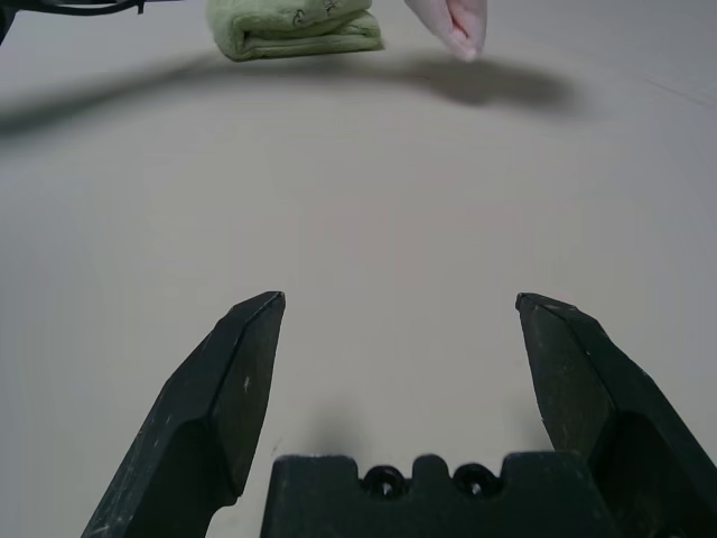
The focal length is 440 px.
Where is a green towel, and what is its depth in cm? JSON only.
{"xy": [252, 28], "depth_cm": 44.0}
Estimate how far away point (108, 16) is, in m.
0.54
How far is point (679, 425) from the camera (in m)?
0.07
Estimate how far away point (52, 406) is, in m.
0.16
